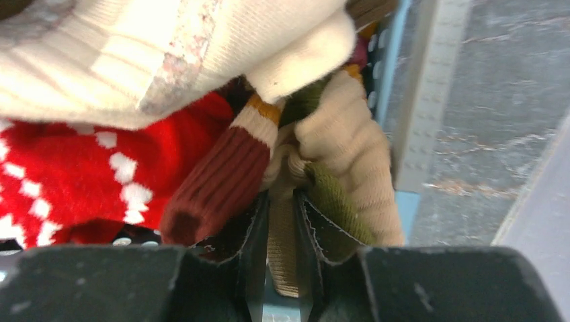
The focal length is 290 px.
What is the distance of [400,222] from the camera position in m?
0.112

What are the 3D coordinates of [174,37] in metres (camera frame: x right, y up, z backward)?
(-0.025, 0.029, -0.067)

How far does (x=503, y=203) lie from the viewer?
202 mm

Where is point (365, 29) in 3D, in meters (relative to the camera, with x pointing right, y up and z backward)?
(0.040, 0.065, -0.141)

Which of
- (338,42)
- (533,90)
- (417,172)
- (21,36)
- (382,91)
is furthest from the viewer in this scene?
(533,90)

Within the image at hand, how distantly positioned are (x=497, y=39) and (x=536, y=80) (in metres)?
0.037

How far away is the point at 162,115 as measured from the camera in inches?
2.97

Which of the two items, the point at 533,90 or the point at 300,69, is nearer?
the point at 300,69

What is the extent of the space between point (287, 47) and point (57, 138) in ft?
0.233

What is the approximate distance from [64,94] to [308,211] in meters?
0.081

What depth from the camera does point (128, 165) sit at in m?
0.088

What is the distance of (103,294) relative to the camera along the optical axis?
31 millimetres

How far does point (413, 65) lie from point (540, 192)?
0.557 ft

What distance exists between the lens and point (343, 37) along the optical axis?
9.1 centimetres

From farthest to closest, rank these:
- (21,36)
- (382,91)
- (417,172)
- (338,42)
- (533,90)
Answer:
(533,90)
(382,91)
(417,172)
(338,42)
(21,36)

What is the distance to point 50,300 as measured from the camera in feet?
0.100

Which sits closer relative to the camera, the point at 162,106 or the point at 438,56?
the point at 162,106

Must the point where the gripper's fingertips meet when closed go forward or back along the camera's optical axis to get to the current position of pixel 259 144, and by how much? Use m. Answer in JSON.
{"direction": "back", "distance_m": 0.044}

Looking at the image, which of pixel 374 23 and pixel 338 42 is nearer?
pixel 338 42

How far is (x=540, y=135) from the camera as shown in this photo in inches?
7.46

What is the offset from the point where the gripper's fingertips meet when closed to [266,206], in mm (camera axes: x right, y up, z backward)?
(-5, -1, 33)

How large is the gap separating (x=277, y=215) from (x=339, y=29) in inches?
2.89

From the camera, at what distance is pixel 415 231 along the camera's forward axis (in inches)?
8.23

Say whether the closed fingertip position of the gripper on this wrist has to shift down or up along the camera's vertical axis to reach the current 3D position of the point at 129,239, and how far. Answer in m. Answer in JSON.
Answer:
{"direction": "down", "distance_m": 0.024}

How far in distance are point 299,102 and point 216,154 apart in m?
0.038

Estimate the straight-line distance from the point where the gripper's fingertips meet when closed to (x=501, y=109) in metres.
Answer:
0.155

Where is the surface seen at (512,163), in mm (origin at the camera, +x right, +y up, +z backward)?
(155, -1, -195)
